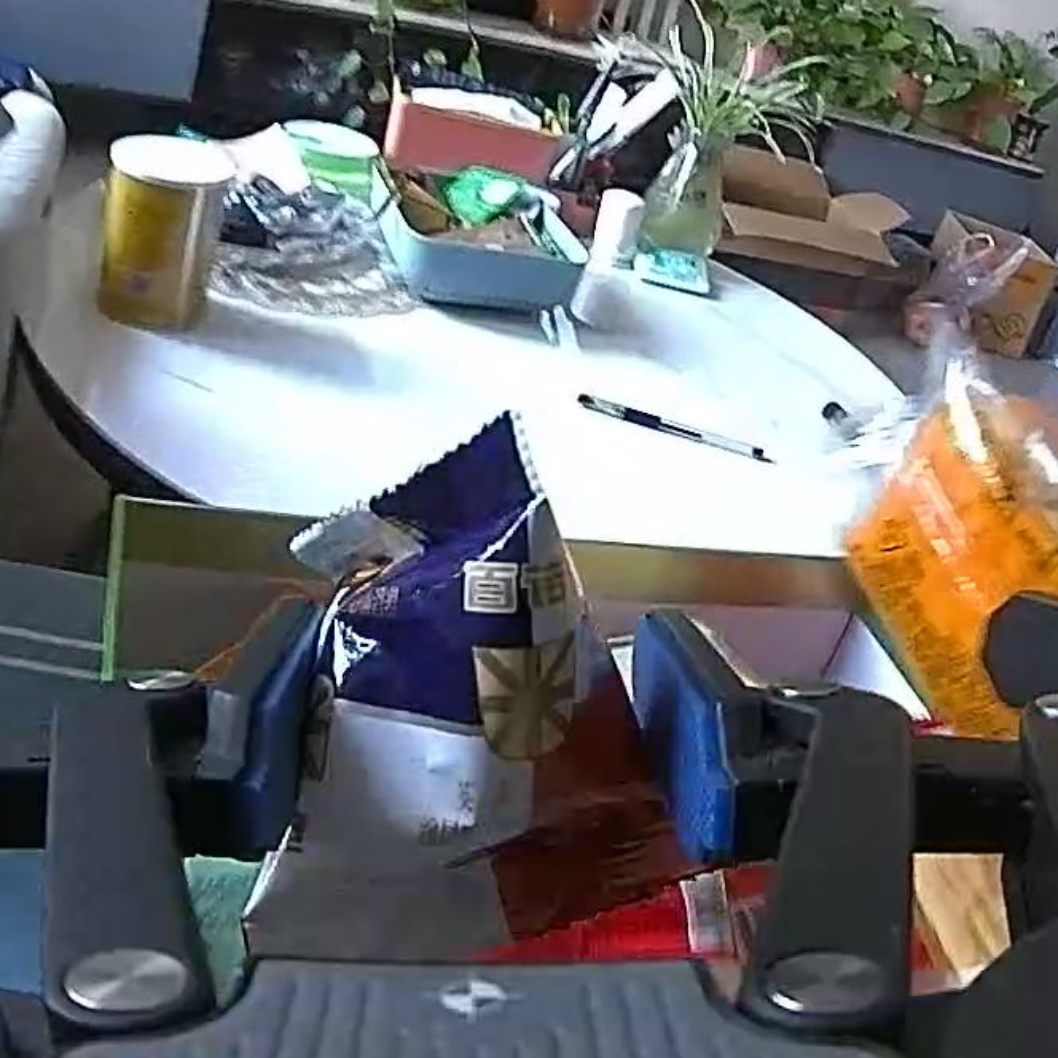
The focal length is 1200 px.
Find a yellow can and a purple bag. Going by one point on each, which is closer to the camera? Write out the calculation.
Yellow can: at (163, 233), depth ≈ 76.7 cm
Purple bag: at (474, 644), depth ≈ 12.9 cm
Comparison: 12.9 < 76.7
Answer: purple bag
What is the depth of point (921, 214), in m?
2.50
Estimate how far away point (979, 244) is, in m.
2.41
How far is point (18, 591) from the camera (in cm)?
37.8
